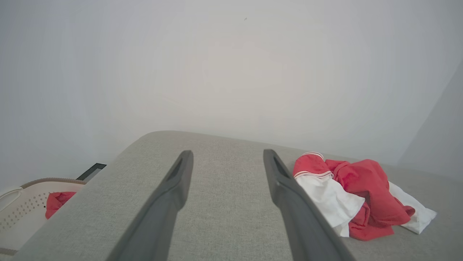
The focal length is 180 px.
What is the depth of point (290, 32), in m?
0.56
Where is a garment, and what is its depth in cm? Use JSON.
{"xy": [338, 204], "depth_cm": 26.2}
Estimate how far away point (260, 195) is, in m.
0.33
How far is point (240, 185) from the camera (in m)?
0.35
